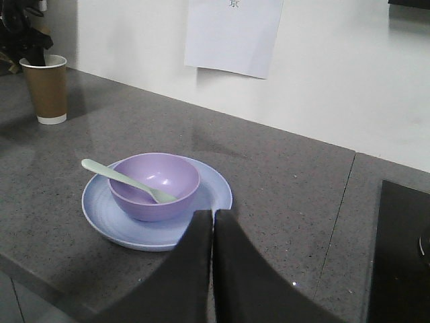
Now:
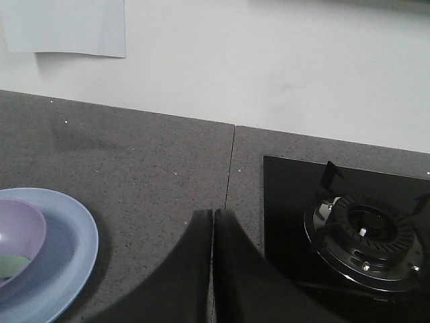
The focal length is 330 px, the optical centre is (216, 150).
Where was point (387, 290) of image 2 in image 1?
out of view
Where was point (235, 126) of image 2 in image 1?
[356, 153]
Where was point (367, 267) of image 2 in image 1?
out of view
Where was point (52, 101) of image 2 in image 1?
[200, 109]
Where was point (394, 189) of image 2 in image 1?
out of view
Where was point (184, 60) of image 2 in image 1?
[318, 85]
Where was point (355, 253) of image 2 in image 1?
out of view
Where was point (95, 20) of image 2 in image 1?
[250, 47]
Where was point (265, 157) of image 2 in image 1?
[384, 181]
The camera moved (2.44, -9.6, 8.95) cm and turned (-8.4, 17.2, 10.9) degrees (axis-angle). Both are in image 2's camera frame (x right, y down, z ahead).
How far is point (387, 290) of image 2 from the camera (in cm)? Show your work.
In image 1: out of view, so can't triangulate
Depth ≈ 42.3 cm
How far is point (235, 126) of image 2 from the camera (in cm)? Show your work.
In image 1: (356, 153)
Lens distortion: small
Without the rotation = (356, 153) rotated by (8.4, -17.2, -10.9) degrees = (245, 90)
Shift in y = 90 - 126 = -36 px
Pixels from centre = 90 - 150 = -60 px
Depth = (focal length · move down - pixels from centre · move ahead) / shift = (330 · (-9.6) - (-60) · 8.95) / (-36) = (-3168 - (-537)) / (-36) = -2631 / (-36) = 73.1 cm
